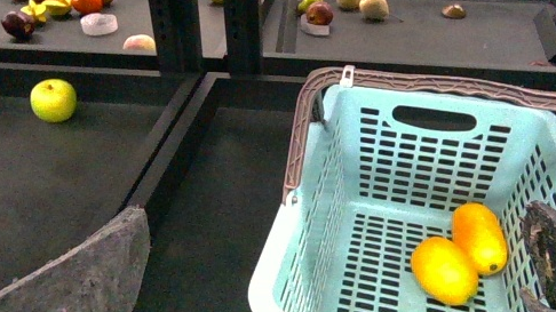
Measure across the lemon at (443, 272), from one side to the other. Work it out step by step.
True size ~ 6.5 cm
Edges: (425, 291), (464, 252)
Size in the image = sqrt((464 - 425)**2 + (291 - 252)**2) = 55 px
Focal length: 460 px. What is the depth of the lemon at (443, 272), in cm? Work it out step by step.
Distance = focal length * true size / size in the image = 460 * 6.5 / 55 = 54.4 cm
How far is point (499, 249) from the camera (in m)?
0.546
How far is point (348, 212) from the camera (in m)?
0.667
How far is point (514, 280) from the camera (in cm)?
52.9
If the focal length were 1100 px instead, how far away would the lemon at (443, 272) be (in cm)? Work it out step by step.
Distance = focal length * true size / size in the image = 1100 * 6.5 / 55 = 130.0 cm
